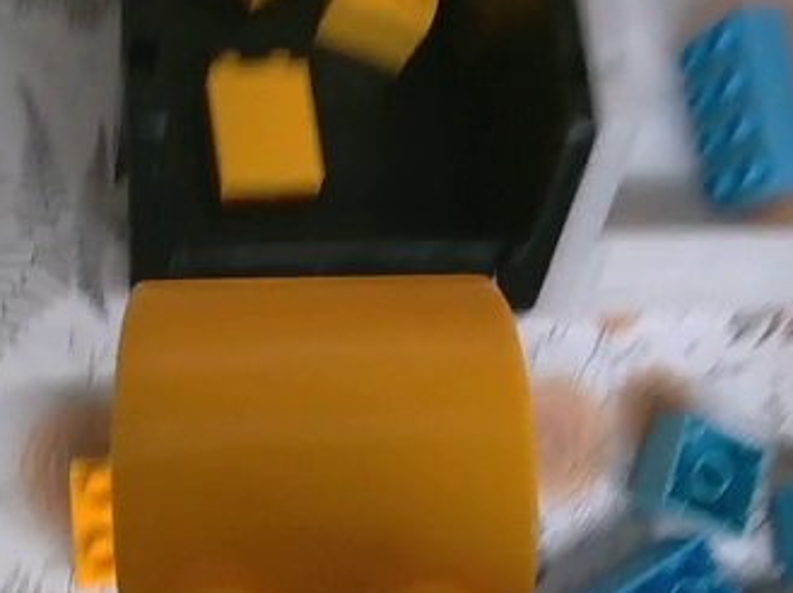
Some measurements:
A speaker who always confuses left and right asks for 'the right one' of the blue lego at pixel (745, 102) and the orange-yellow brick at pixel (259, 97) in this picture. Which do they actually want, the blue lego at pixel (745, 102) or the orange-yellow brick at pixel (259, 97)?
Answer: the orange-yellow brick
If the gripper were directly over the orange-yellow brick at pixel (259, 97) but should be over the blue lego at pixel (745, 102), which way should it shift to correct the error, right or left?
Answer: right
